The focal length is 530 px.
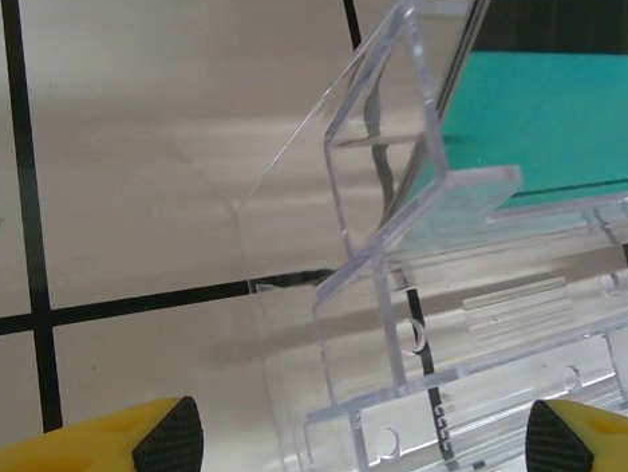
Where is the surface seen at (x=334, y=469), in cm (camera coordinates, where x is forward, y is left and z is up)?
(14.4, -0.6, -6.3)

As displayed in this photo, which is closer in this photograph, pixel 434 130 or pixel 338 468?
pixel 434 130

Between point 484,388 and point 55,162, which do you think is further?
point 484,388

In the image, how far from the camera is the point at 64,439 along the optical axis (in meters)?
0.078

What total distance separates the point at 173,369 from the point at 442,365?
79 millimetres

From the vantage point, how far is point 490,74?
0.213 feet

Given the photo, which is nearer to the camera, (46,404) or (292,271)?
(46,404)

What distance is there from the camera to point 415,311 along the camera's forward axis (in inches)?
6.41

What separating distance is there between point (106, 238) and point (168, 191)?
0.065 ft

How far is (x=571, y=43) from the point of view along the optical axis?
0.065 metres

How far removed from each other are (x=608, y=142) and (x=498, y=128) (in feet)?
0.088

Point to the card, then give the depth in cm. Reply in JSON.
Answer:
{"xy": [600, 107], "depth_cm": 7.7}

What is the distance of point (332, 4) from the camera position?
17.7 cm

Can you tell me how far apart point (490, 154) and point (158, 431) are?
6.4 cm

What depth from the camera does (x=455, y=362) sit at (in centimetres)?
16.3

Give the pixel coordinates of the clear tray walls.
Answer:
(466,350)

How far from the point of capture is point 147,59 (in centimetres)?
15.2

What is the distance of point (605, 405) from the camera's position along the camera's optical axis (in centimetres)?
17.9

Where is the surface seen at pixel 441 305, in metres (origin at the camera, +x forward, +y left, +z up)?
(0.166, -0.040, -0.022)
